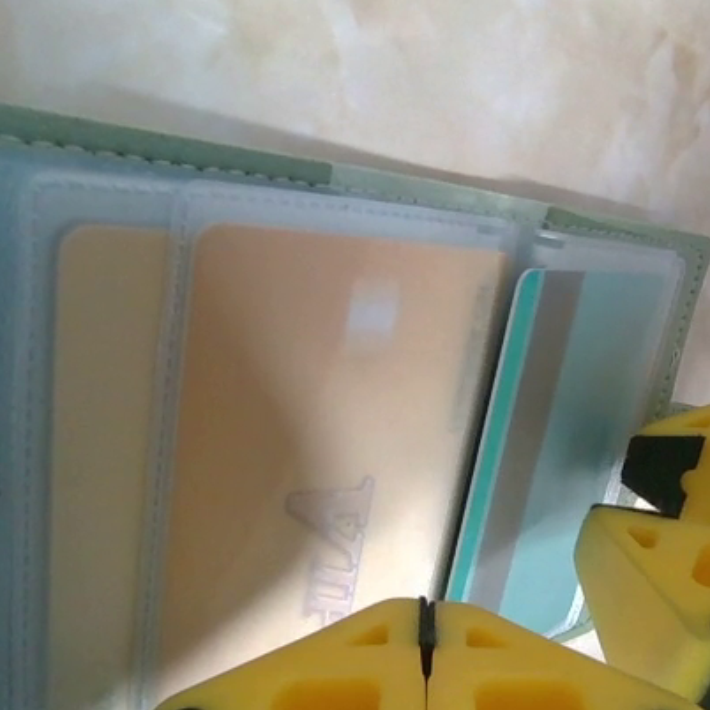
1. to reach the orange card at pixel (311, 396) the gripper should move how much each direction in its frame
Answer in a sentence.
Head 1.7 cm left, 2.7 cm up and 1.9 cm forward.
